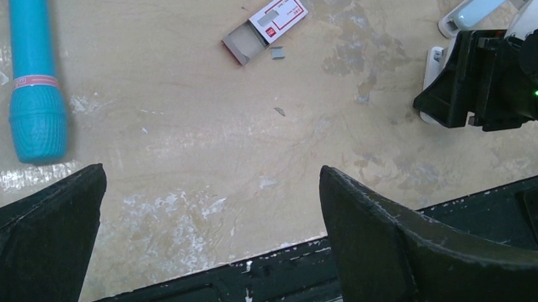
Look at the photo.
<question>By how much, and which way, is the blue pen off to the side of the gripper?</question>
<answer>5.9 inches left</answer>
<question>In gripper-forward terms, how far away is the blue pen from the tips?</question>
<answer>4.5 inches</answer>
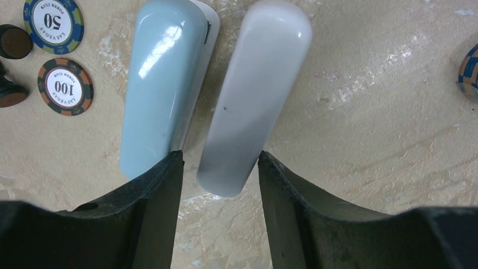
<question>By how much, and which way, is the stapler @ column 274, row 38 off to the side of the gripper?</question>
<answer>0.9 inches right</answer>
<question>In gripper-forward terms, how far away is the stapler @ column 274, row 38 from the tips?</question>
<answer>0.5 inches</answer>
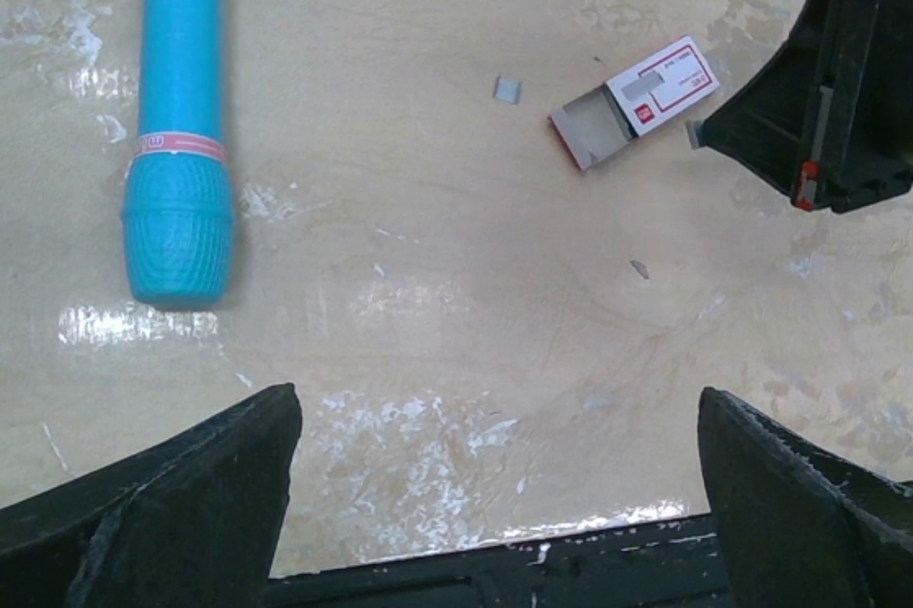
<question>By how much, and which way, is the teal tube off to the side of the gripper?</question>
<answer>5.5 inches left</answer>
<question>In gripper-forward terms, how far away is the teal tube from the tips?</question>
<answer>5.4 inches</answer>
